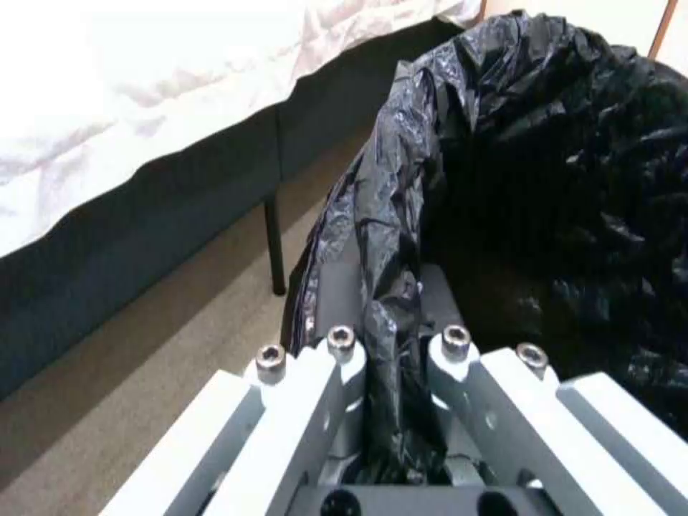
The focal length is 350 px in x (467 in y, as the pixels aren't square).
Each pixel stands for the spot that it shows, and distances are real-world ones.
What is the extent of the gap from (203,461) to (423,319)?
6.3 cm

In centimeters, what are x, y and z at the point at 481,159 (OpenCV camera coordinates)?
(6.8, -3.5, 17.1)

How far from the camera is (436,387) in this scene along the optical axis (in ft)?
0.298

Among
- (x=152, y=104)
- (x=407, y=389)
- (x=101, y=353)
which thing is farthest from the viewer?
(x=101, y=353)

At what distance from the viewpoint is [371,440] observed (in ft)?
0.309

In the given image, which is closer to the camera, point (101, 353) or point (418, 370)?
point (418, 370)

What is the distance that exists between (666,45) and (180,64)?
3.198 ft

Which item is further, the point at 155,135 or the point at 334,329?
the point at 155,135

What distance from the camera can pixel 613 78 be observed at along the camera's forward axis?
0.157 m

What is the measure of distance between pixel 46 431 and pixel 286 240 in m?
0.484

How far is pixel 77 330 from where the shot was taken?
1.181 feet

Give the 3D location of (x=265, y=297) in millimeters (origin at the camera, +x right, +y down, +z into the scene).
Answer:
(-157, 62, 702)

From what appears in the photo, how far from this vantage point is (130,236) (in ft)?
1.232

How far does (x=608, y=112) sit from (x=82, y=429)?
66.8 centimetres

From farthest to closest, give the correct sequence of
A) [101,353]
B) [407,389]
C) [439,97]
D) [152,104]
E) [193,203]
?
[101,353], [193,203], [152,104], [439,97], [407,389]

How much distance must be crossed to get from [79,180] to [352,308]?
0.976 feet

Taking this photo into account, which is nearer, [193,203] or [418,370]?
[418,370]

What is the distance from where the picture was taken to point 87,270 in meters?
0.348

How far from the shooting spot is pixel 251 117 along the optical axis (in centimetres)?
48.1

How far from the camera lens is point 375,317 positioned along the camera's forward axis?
9.6 centimetres

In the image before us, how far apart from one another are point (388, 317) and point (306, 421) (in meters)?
0.034

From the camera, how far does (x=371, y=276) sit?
102 mm

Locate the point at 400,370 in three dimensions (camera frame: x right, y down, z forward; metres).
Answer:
(0.015, 0.023, 0.093)
